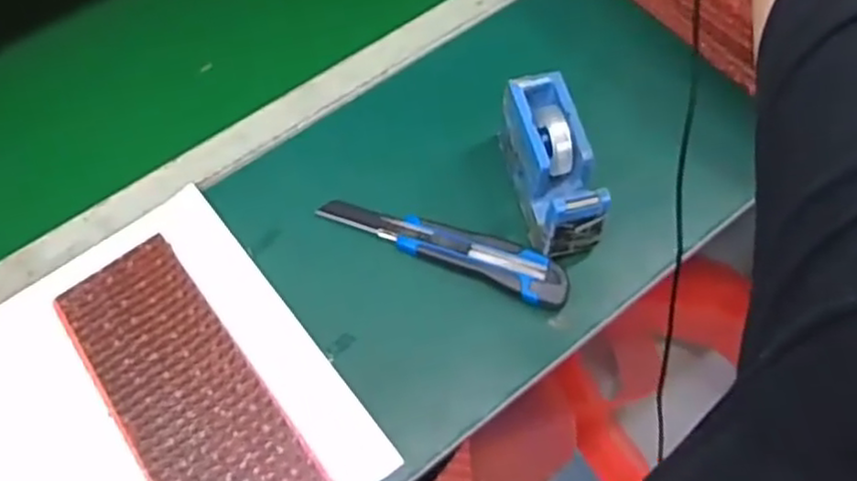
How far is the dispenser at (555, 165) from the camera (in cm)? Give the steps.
Edges: (527, 75), (579, 253)
Actual span ≈ 14.8 cm
Span in the image = sqrt((579 - 527)^2 + (253 - 75)^2) = 185 px
Focal length ≈ 720 px
Depth = focal length * actual span / span in the image = 720 * 14.8 / 185 = 57.6 cm
